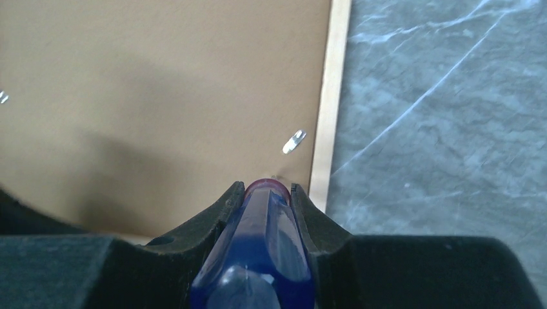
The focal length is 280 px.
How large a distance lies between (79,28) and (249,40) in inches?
6.16

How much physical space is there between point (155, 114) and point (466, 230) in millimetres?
293

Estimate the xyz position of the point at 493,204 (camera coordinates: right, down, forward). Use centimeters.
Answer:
(18.6, 4.4, 23.9)

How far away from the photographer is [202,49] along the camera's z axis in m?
0.239

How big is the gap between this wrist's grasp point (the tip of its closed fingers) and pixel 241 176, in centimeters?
10.0

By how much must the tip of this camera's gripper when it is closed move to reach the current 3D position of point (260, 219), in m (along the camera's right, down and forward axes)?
(0.000, 0.002, -0.061)

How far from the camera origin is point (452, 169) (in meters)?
0.240

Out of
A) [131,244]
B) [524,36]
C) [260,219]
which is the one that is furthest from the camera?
[524,36]

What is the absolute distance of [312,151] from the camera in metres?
0.239

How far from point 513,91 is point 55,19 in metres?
0.405

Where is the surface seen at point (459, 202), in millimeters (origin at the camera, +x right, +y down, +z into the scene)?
(158, 43, 242)

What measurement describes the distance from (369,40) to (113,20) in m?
0.225

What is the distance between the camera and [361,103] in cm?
24.2

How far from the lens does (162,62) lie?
0.243 metres

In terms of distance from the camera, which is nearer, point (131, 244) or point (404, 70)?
point (131, 244)

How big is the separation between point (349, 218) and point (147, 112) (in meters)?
0.204

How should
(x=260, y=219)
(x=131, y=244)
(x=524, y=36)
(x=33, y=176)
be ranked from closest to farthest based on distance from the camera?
(x=131, y=244)
(x=260, y=219)
(x=524, y=36)
(x=33, y=176)

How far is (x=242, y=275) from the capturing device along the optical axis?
6.0 cm

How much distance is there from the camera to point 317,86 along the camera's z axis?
0.234 meters

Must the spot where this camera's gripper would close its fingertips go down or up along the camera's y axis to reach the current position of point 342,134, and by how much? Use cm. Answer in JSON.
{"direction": "up", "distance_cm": 3.5}

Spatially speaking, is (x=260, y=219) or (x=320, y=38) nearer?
(x=260, y=219)

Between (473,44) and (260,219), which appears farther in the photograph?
(473,44)

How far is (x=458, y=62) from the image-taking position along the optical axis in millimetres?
233

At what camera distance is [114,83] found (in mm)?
249

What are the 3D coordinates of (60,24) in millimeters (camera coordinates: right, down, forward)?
(-198, -117, 251)

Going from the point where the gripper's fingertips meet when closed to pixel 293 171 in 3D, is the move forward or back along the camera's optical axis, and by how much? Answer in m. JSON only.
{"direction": "forward", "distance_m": 0.092}

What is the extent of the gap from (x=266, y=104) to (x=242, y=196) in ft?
0.432
